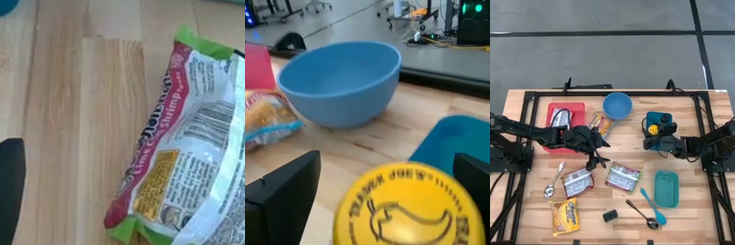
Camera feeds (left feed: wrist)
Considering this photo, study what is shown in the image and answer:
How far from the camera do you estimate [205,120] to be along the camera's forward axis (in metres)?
0.228

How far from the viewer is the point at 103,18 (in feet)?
1.019

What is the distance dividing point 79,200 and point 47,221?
0.068 ft

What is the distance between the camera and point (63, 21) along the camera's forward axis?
30.4 centimetres

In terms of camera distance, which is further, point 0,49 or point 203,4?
point 203,4

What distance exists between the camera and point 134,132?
0.265 m

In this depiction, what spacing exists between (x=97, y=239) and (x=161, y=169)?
0.170ft

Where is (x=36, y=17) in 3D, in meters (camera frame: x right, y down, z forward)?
(-0.064, -0.078, 0.303)

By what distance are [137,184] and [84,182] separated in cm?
4.1

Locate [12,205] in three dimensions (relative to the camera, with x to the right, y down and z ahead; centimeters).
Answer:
(-2.5, 1.9, 9.5)

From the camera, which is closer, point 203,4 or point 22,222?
point 22,222

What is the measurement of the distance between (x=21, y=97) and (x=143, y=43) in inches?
3.87

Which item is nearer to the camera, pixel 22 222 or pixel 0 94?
pixel 22 222

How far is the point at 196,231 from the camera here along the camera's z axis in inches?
8.07

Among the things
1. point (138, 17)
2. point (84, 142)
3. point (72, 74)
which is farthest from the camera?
point (138, 17)

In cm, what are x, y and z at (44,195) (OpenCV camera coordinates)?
(-4.4, 4.0, 23.5)

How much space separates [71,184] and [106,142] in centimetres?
3.5

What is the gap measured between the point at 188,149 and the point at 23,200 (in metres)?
0.094

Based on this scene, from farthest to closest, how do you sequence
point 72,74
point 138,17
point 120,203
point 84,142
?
1. point 138,17
2. point 72,74
3. point 84,142
4. point 120,203

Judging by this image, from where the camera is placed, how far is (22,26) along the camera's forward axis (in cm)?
29.6

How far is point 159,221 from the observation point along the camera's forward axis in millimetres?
208

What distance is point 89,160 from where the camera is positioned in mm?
250

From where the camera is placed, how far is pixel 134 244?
22.9 centimetres
